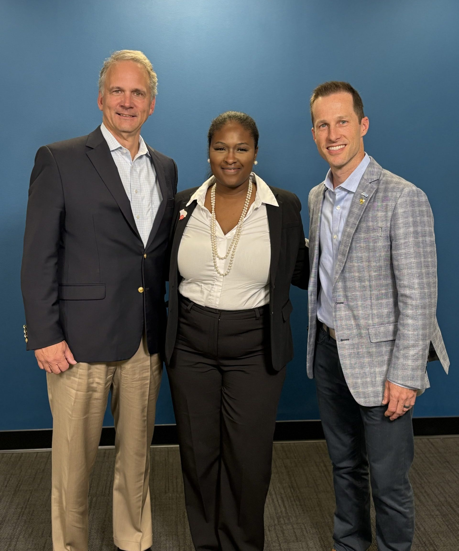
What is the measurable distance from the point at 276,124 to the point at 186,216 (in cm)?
122

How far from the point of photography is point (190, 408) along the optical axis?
82.4 inches

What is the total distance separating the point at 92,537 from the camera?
7.93 ft

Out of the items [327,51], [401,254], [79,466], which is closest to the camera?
[401,254]

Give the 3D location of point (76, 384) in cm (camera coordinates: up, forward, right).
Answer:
(-42, 204, -59)

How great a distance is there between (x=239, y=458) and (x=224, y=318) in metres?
0.58

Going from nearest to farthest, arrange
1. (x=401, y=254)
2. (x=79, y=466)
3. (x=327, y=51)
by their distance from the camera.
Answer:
1. (x=401, y=254)
2. (x=79, y=466)
3. (x=327, y=51)

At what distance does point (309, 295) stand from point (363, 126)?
67 centimetres

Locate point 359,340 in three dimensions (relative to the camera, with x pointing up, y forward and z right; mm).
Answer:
(-232, 1890, 462)

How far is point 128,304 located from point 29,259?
40 cm

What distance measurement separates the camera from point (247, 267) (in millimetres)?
1983

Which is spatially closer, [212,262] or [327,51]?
[212,262]

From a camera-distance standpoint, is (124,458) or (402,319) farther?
(124,458)

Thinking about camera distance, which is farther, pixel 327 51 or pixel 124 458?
pixel 327 51

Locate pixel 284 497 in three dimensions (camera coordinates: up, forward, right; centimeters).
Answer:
(-114, 274, 28)

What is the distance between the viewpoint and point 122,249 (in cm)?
201

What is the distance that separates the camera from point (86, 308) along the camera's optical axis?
2004 millimetres

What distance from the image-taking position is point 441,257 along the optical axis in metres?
3.25

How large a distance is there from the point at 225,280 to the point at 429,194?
1.77 meters

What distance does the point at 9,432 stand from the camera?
10.6 ft

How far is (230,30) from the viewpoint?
9.56 feet

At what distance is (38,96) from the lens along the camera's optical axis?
2.89 metres

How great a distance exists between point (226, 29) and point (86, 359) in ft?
6.43
